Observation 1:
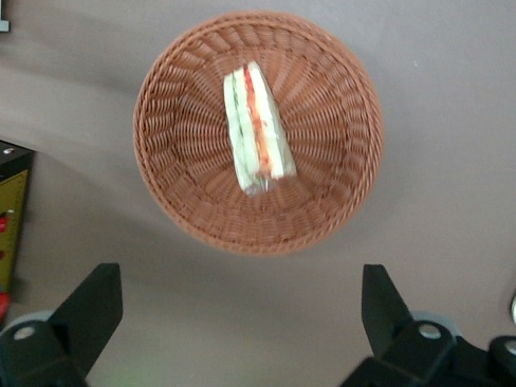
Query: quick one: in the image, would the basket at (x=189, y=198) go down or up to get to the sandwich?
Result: up
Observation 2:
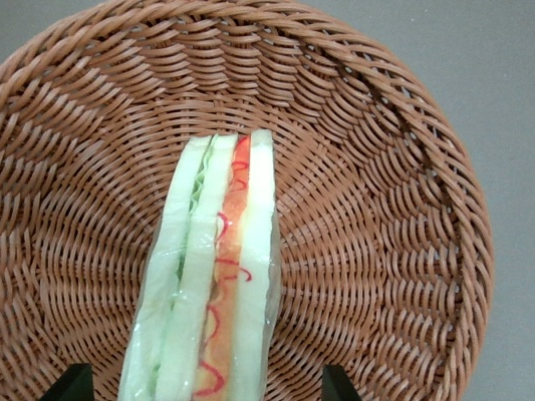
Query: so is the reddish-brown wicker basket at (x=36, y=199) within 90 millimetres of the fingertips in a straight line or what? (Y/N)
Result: N
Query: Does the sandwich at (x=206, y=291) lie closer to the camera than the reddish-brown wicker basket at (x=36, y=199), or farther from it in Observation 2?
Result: closer
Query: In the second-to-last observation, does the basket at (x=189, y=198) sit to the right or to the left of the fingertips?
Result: left
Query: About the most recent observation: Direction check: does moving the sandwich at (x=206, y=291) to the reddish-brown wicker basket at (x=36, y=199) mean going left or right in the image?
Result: left
